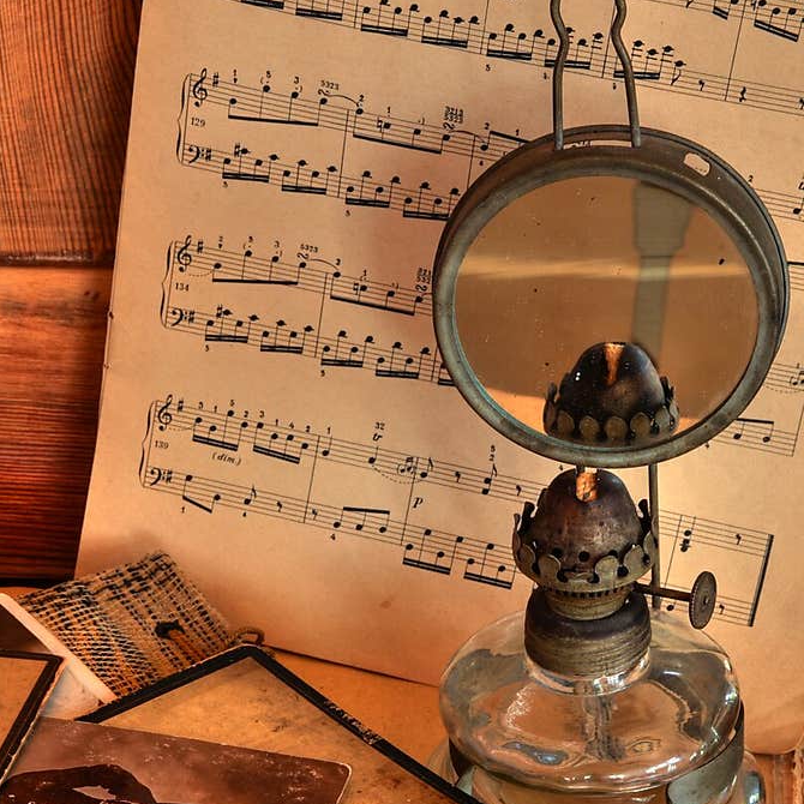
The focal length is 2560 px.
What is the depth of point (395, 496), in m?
0.774
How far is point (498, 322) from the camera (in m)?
0.678
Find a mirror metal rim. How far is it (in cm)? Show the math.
Position in the image: (666, 175)
Edge pixels: (436, 299), (779, 239)
Size in the image = √((779 − 436)² + (299 − 239)²) = 348 px
Real size ≈ 8.9 cm
Distance from the camera = focal length × real size ÷ size in the image = 2560 × 8.9 ÷ 348 = 65.5 cm
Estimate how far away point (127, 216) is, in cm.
77.9
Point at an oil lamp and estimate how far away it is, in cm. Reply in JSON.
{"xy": [601, 385], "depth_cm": 67.0}
